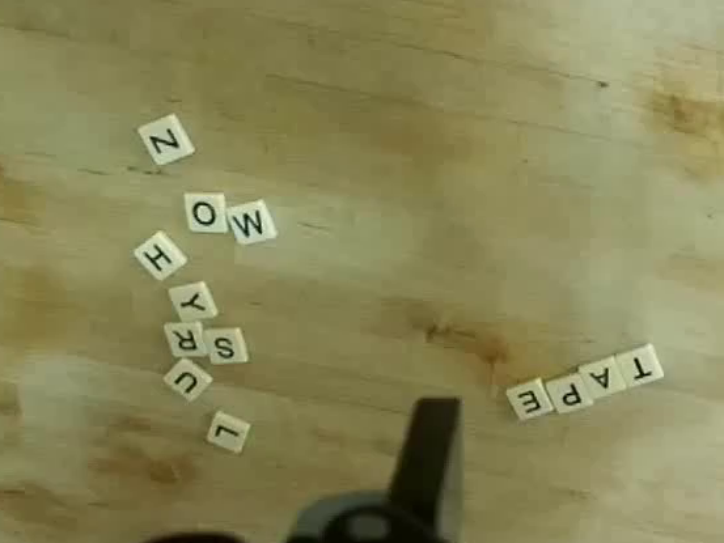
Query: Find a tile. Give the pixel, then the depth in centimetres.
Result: x=601, y=376, 44.8 centimeters
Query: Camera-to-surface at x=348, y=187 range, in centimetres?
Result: 44.5 centimeters
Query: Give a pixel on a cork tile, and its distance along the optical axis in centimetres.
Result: can't see any cork tile
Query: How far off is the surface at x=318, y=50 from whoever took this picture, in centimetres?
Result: 42.3 centimeters
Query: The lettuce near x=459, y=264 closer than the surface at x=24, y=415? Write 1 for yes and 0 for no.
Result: not visible
